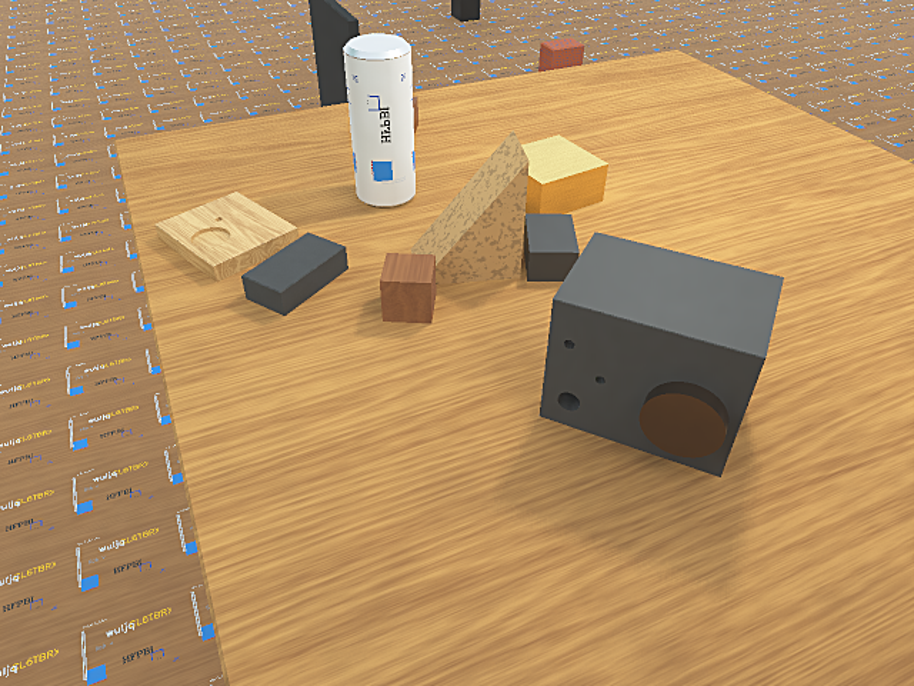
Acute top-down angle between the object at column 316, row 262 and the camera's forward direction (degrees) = 32
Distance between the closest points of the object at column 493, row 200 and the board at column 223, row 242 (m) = 0.09
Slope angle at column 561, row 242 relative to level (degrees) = 0
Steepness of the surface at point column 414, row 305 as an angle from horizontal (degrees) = 90
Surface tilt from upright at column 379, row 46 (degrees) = 89
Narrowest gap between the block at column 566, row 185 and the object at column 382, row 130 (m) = 0.07
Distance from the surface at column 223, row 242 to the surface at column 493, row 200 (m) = 0.22
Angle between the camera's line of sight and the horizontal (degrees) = 40
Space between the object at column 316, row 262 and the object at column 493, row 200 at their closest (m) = 0.05
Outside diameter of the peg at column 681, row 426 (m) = 0.04
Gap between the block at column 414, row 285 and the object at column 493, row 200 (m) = 0.01
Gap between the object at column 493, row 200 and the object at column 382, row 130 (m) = 0.06
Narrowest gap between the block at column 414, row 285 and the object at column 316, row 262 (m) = 0.04
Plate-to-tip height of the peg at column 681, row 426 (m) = 0.01
